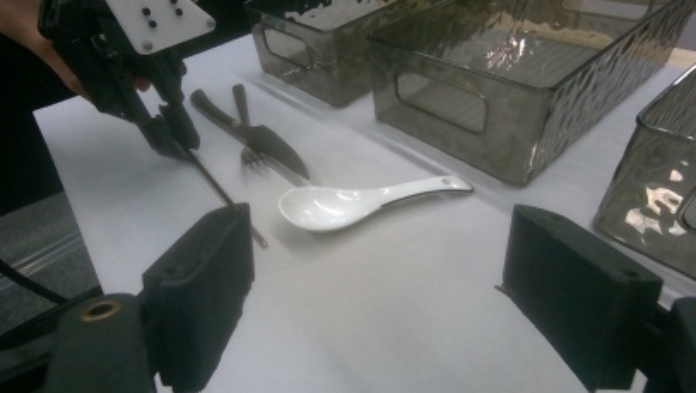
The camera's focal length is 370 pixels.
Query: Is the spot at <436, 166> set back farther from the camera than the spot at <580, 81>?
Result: yes
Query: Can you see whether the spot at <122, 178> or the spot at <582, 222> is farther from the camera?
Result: the spot at <122, 178>
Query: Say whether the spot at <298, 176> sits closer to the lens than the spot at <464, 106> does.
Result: no
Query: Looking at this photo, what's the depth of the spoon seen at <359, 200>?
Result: 10 inches
